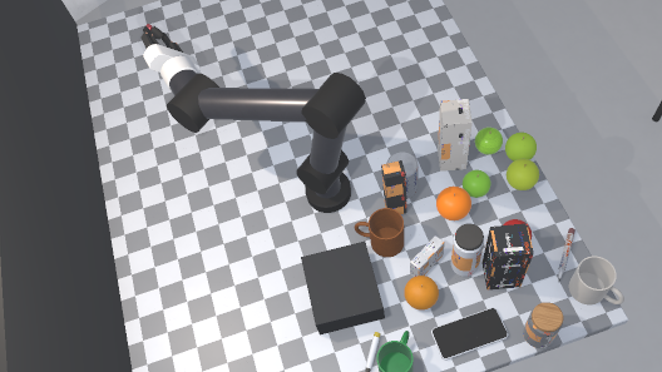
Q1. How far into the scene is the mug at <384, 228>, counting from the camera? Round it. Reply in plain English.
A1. Somewhere near 1.5m.

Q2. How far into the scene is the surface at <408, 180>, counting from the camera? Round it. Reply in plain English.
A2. Somewhere near 1.5m.

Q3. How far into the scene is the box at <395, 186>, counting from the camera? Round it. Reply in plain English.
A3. Somewhere near 1.4m.

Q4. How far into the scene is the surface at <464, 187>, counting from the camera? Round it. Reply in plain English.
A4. Somewhere near 1.5m.

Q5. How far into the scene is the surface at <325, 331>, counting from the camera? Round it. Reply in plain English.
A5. Somewhere near 1.4m.

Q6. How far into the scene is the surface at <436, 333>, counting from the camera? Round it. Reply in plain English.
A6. Somewhere near 1.4m.

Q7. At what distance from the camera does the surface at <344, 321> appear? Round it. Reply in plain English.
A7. It's roughly 1.4m from the lens.

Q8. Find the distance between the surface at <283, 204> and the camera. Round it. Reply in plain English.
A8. Roughly 1.6m.

